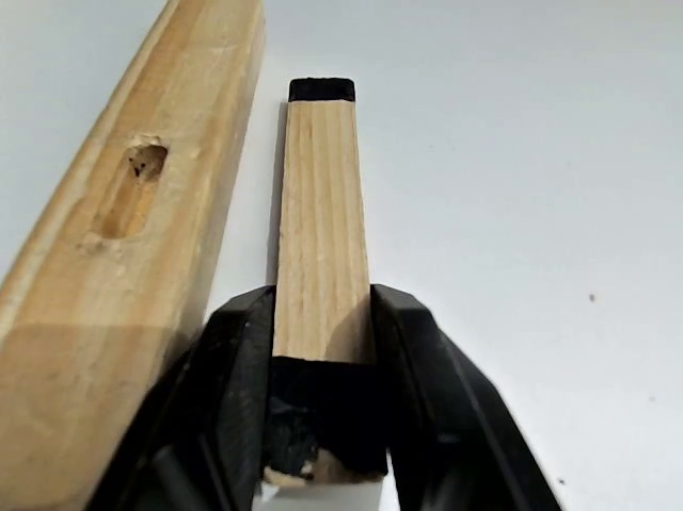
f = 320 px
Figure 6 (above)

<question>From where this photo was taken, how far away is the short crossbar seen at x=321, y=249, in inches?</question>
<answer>4.0</answer>
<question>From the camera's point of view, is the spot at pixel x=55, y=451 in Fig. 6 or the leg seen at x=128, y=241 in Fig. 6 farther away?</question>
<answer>leg seen at x=128, y=241 in Fig. 6</answer>
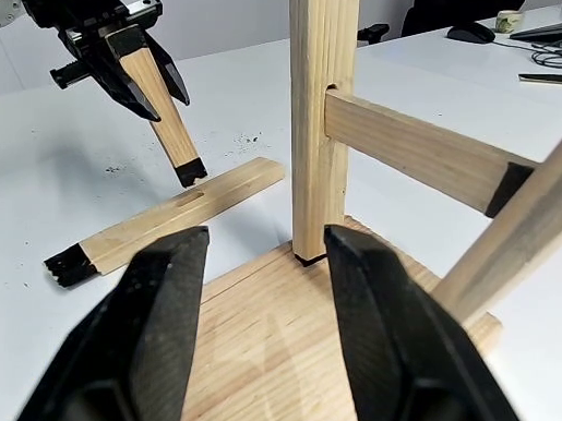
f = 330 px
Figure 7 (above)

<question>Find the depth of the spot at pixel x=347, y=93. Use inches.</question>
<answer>7.6</answer>
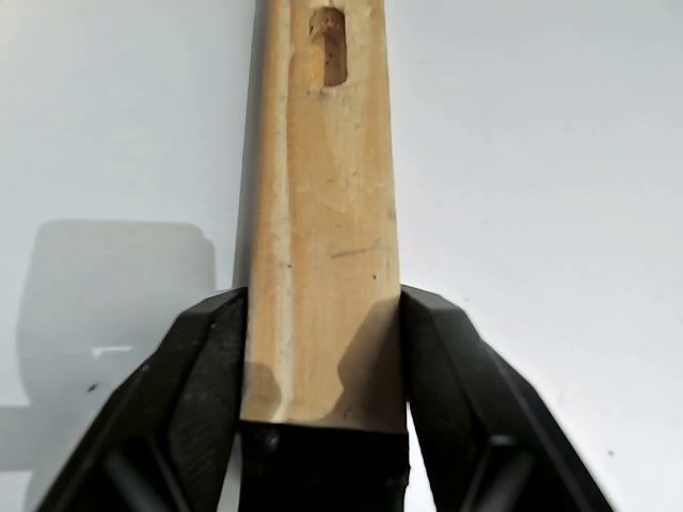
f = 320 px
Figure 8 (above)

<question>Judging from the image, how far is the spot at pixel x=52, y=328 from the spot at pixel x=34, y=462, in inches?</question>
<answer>1.5</answer>
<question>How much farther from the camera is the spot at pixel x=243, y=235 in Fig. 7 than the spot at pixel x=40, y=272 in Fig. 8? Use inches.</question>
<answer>8.0</answer>
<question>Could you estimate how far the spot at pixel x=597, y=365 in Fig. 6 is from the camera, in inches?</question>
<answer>4.0</answer>
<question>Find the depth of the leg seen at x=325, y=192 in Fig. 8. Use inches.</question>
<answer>3.8</answer>
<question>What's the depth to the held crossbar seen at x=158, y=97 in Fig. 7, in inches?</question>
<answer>10.8</answer>
